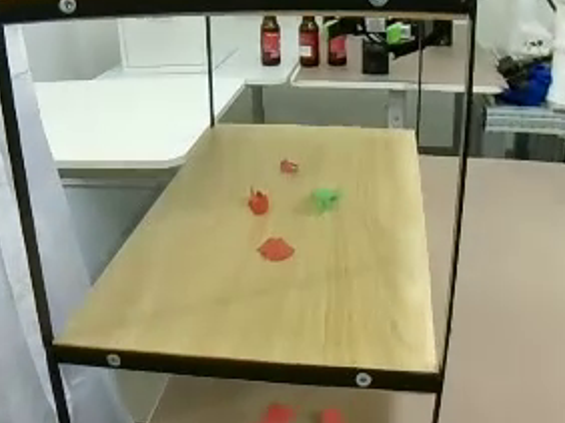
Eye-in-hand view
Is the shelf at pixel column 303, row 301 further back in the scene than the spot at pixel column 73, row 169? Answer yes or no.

no

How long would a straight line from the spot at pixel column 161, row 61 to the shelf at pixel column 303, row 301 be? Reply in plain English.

My estimate is 1872 mm.

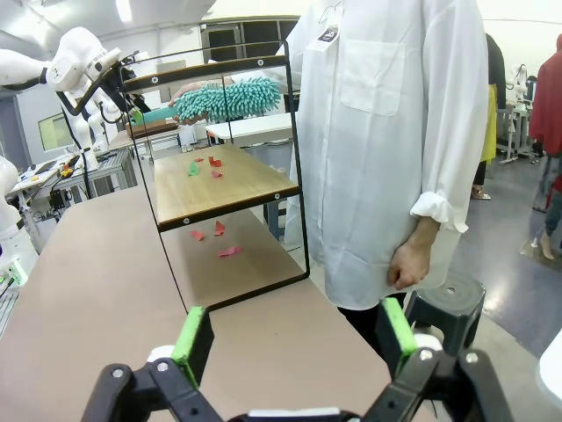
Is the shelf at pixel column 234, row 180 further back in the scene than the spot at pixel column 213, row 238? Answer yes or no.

no

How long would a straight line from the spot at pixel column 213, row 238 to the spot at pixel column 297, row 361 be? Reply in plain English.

My estimate is 378 mm.

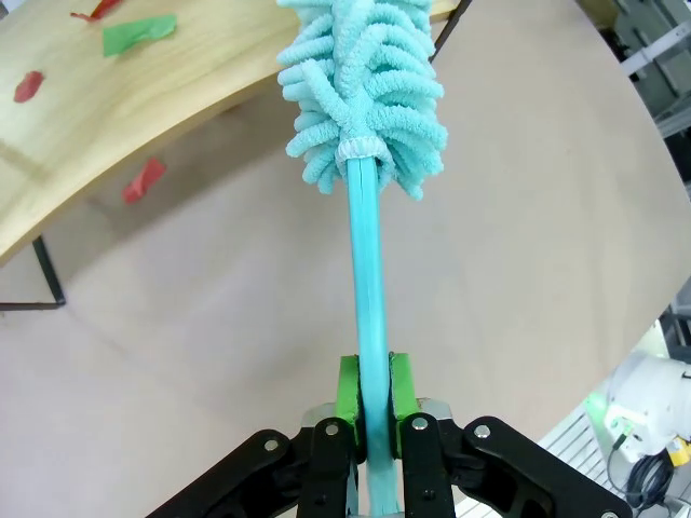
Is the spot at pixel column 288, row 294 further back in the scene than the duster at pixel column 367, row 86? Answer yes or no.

yes

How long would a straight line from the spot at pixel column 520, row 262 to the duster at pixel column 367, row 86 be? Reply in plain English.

My estimate is 330 mm.

